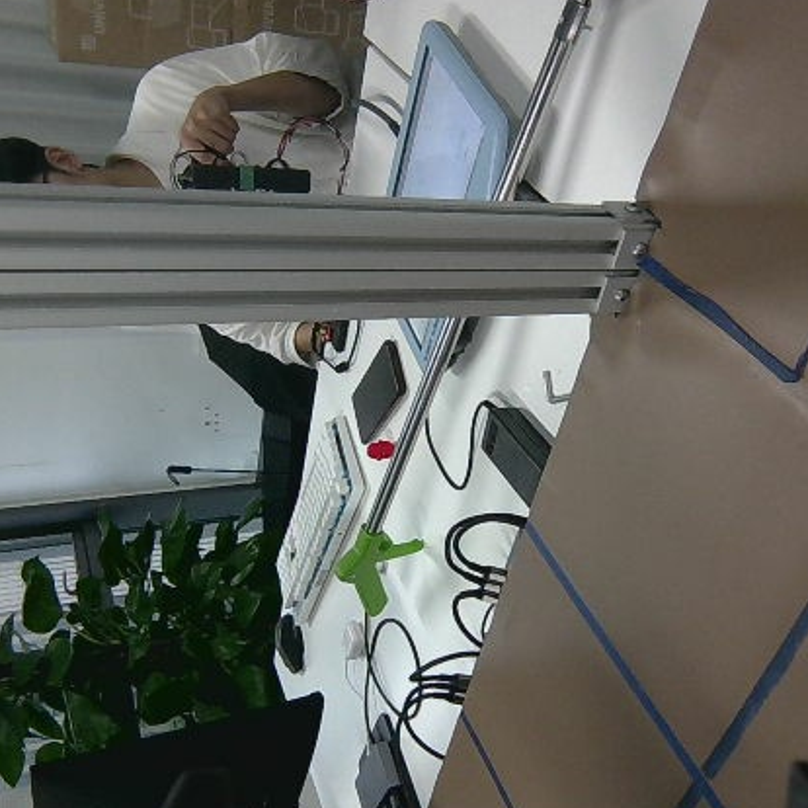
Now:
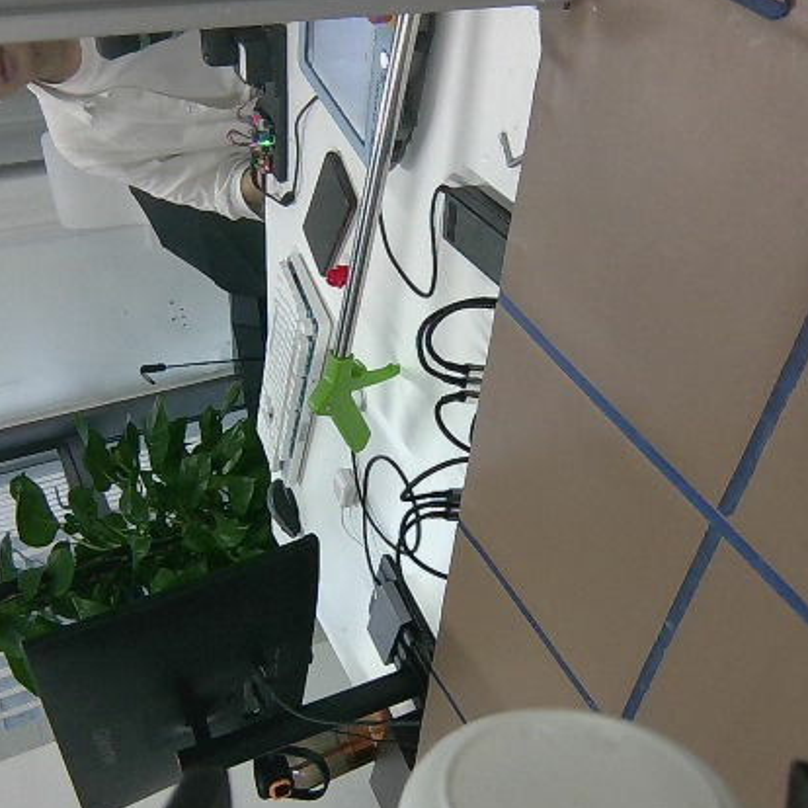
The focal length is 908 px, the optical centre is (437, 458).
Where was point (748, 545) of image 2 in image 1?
out of view
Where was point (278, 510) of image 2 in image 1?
[283, 644]
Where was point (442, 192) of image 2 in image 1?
[485, 407]
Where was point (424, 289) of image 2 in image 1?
[457, 482]
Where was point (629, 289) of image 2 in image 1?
[643, 556]
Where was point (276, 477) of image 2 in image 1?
[287, 612]
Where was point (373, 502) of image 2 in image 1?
[379, 660]
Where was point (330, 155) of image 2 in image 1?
[388, 343]
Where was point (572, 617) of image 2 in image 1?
out of view
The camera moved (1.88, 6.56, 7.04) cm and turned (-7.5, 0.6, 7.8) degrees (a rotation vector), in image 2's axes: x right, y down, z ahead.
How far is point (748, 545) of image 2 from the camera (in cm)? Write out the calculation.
In image 1: out of view, so can't triangulate
Depth by eye ≈ 49.4 cm
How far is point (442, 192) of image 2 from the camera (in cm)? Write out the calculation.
In image 1: (485, 407)
Lens distortion: small
Corrected for the turn = (485, 407) rotated by (7.5, -0.6, -7.8) degrees = (461, 281)
Parallax in y = 281 − 192 = 89 px
Pixels from centre = 281 − 458 = -177 px
Depth = (focal length × move down − pixels from centre × move ahead) / parallax = (908 × 6.56 − (-177) × 7.04) / 89 = (5956.48 − (-1246.08)) / 89 = 7202.56 / 89 = 80.9 cm
